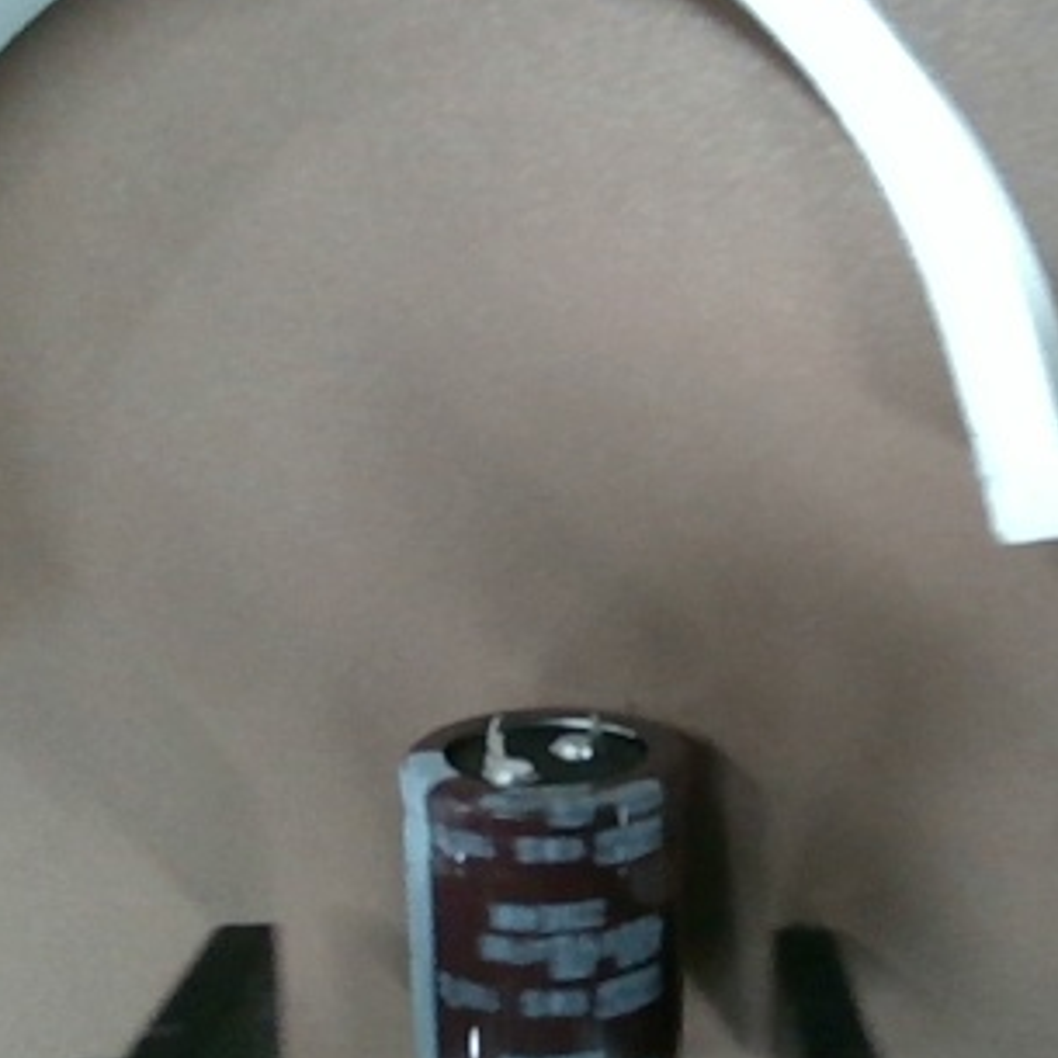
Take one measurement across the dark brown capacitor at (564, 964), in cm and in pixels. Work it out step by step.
Physical size ≈ 2.8 cm
Opposite edges: (411, 964), (681, 964)
Size in the image = 681 - 411 = 270 px
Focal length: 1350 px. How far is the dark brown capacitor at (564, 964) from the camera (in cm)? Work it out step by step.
Depth = focal length × physical size / size in the image = 1350 × 2.8 / 270 = 14.0 cm
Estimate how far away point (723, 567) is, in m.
0.149
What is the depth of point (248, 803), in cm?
17.1
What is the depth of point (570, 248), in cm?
14.7
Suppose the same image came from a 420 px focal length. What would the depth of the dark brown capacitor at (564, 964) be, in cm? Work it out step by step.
Depth = focal length × physical size / size in the image = 420 × 2.8 / 270 = 4.4 cm
